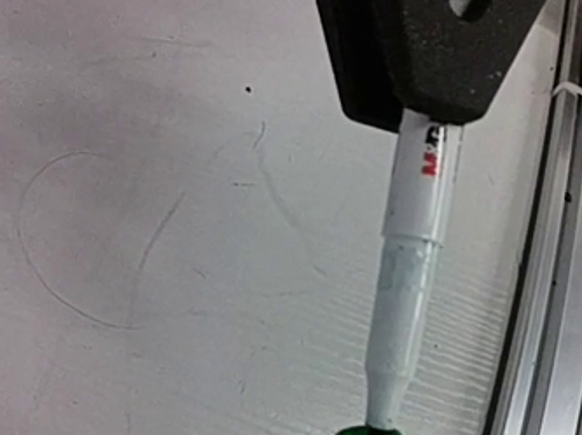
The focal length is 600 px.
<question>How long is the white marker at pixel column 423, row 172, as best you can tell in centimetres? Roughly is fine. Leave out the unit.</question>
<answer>5</answer>
